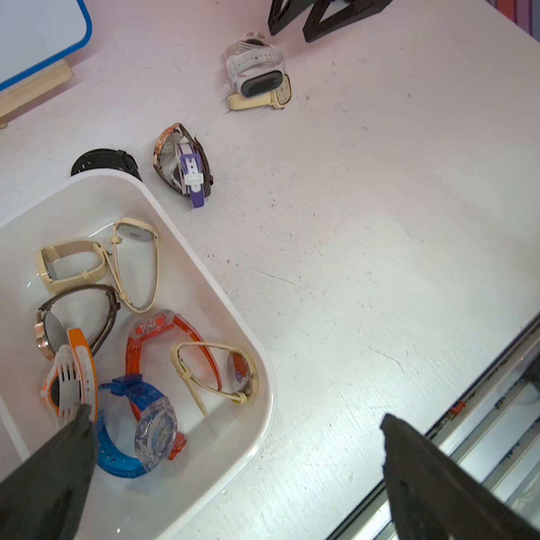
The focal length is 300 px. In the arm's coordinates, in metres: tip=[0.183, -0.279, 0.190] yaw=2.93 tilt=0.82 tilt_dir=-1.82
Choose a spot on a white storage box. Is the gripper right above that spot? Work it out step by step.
White storage box: at (144, 507)
Where the gripper would land: (227, 404)
Offset right in the image ≈ -0.061 m
Offset up in the image ≈ -0.064 m
Image right, in the arm's axes = (cos(yaw), sin(yaw)) = (cos(2.93), sin(2.93)) = (-0.978, 0.210)
Image up, in the arm's axes = (-sin(yaw), cos(yaw)) = (-0.210, -0.978)
Move = offset right × image right + offset up × image up = -0.061 × (-0.978, 0.210) + (-0.064) × (-0.210, -0.978) = (0.073, 0.050) m
Goal = tip + move = (0.183, -0.279) + (0.073, 0.050) = (0.256, -0.229) m
Length of the move = √(0.073² + 0.050²) = 0.088 m
Lined up (within 0.02 m)? 0.088 ≥ 0.02, so no
